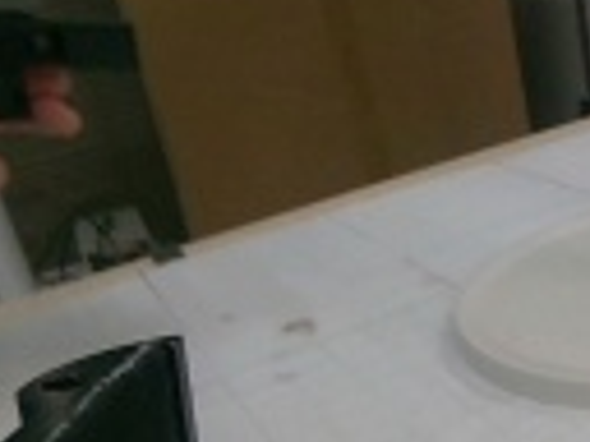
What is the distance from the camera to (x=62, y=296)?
662 millimetres

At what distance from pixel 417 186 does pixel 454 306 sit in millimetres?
229

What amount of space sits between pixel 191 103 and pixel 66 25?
168.6cm

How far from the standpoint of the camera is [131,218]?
277.3 cm

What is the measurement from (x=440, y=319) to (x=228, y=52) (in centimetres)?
174.7

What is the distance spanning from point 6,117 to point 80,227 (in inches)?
89.08

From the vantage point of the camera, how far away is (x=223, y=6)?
7.066ft

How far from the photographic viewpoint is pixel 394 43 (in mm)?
2227

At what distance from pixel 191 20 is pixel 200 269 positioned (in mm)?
1568

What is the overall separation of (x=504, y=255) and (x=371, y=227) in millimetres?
151

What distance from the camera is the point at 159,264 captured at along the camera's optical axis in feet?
2.24

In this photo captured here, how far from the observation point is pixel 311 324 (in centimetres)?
51.5

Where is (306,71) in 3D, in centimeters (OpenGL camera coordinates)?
(3.7, 31.0, -220.5)

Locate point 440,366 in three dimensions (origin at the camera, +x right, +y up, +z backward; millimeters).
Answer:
(63, -63, -433)

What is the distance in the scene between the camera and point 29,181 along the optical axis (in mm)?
2753

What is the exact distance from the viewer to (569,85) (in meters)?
2.63

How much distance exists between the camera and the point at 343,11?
2.19 meters

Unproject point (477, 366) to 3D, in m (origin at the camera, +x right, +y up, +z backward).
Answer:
(0.076, -0.060, -0.415)
